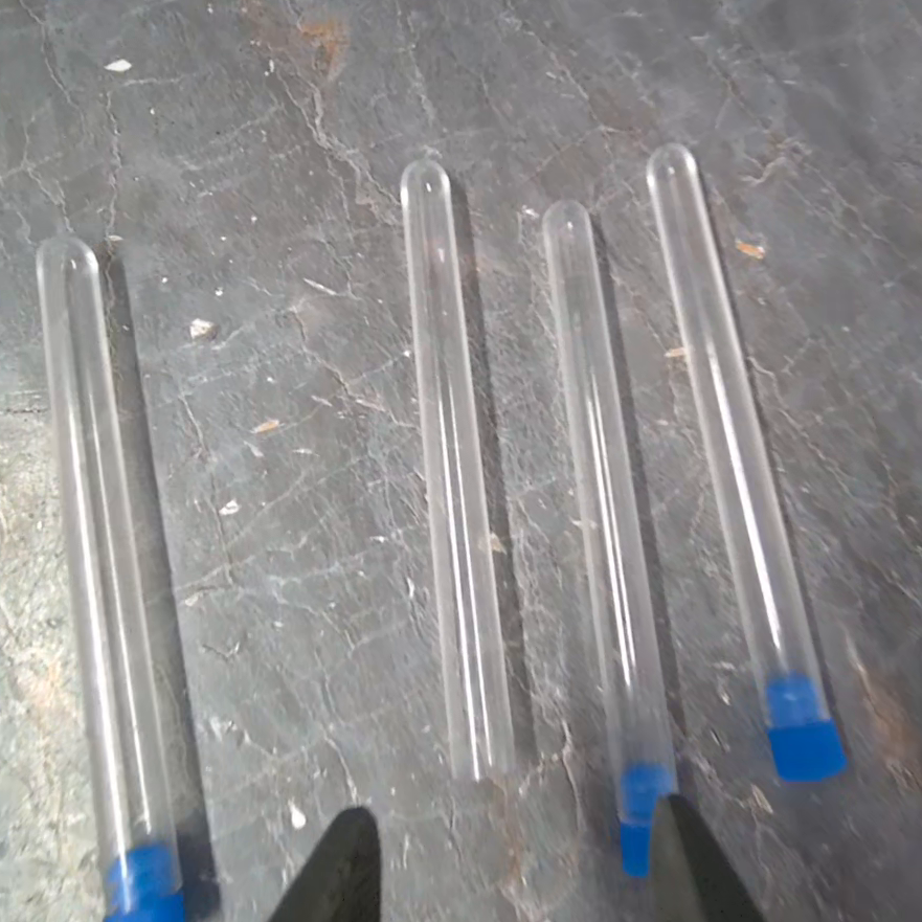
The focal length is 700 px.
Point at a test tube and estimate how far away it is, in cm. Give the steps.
Location: (809, 755)
Endpoints: (657, 151), (815, 780)
Span in the image = √((815 - 657)² + (780 - 151)²) = 649 px
True span ≈ 16.0 cm
Distance = focal length · true span / span in the image = 700 · 16.0 / 649 = 17.3 cm
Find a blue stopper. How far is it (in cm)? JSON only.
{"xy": [147, 898], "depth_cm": 15.2}
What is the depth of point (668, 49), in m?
0.220
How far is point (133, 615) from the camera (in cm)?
17.1
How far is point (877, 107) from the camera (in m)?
0.223
